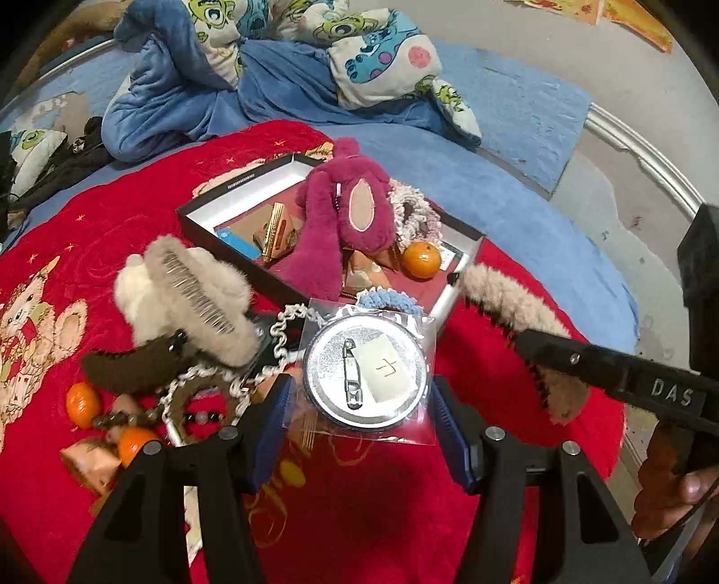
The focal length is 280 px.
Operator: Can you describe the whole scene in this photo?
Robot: A gripper holds a round badge in a clear plastic bag above a bed. Below it are a shallow box with a magenta plush toy, small orange fruits and wrapped items, along with fuzzy hair clips and other accessories. Rumpled blue bedding with cartoon prints lies further back, and a hand is visible at the right edge.
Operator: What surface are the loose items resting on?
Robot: They are resting on a red blanket with a cartoon design, spread over a bed.
Operator: So how far away from us is the magenta plush toy at pixel (346,220) in this picture? Use cm. Digits only.
Robot: 23.5
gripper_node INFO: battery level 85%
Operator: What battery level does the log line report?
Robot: The log line reports a battery level of 85%.
Operator: Find the distance between the dark brown fuzzy clip at pixel (130,366) and the camera. Use cm. Digits only.
Robot: 14.4
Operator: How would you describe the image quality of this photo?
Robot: Wide-angle, slightly soft, with dark corners
Operator: Find the distance between the light blue scrunchie at pixel (389,300) and the surface at (452,160). Use cm. Digits only.
Robot: 54.6
